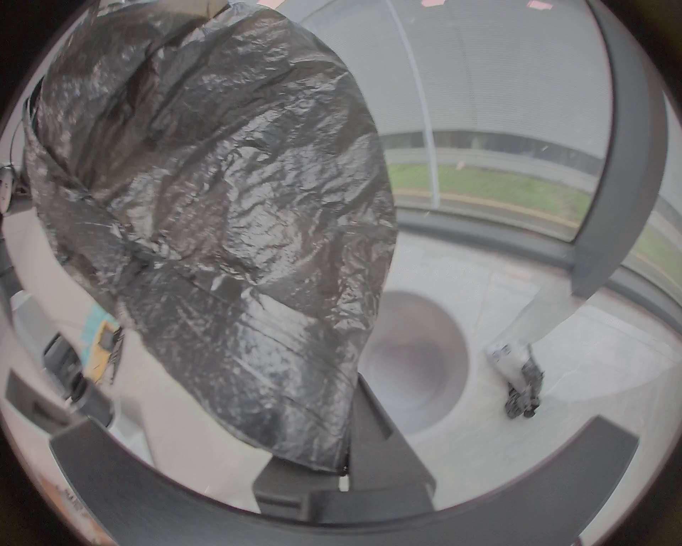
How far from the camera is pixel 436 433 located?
29.8cm

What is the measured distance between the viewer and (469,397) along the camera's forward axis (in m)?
0.314

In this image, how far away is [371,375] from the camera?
0.431 meters
